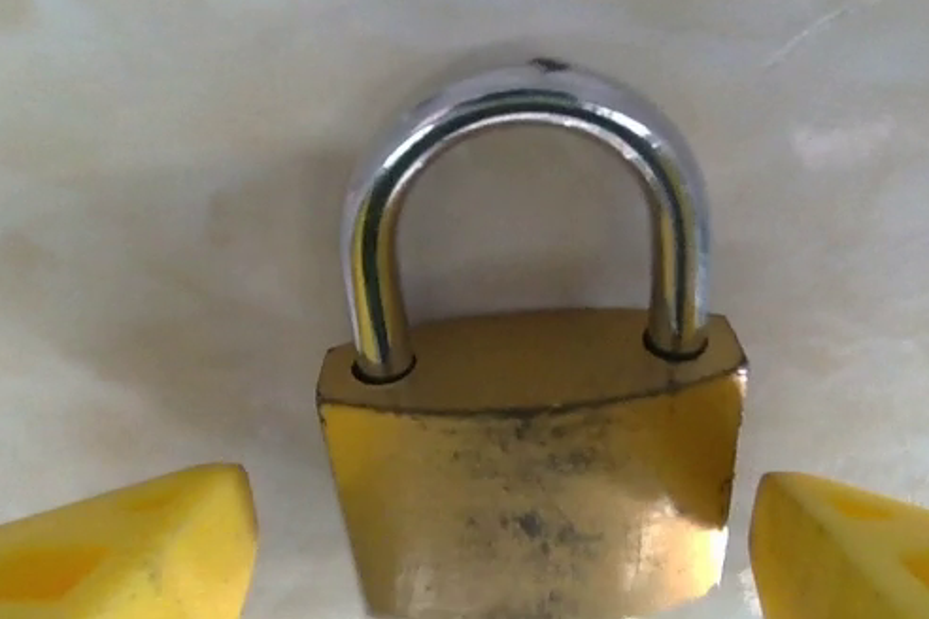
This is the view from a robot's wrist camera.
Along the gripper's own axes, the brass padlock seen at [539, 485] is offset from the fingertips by 0.4 cm to the right, 1.0 cm up and 0.7 cm back.
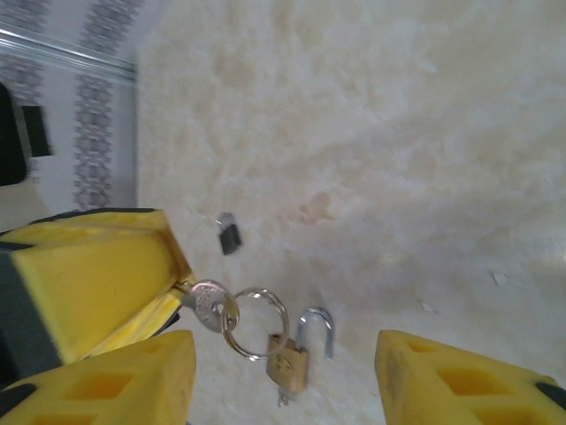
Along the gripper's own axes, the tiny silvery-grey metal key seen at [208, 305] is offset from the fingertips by 2.3 cm to the left, 0.5 cm up and 1.2 cm forward.
